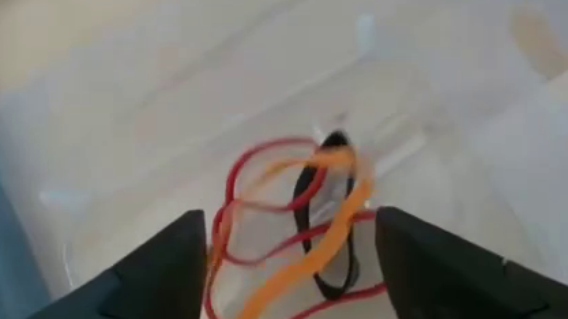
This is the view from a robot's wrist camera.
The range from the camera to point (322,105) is 189 millimetres.
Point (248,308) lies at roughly 176 millimetres from the camera.
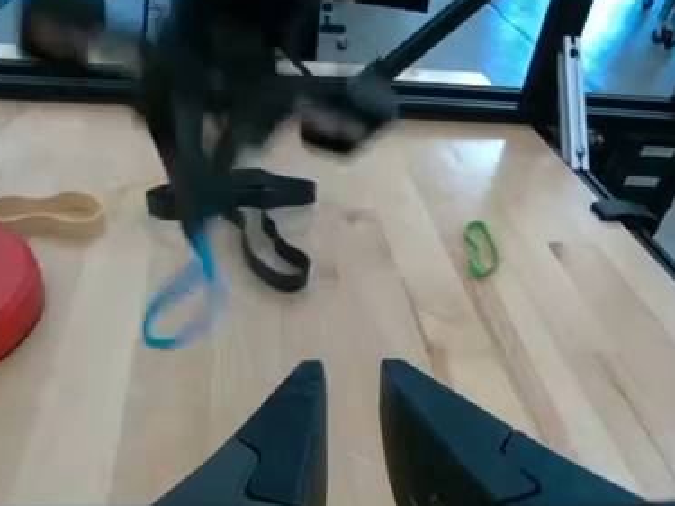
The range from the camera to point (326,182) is 549 millimetres.
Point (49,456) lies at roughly 285 millimetres from the camera.
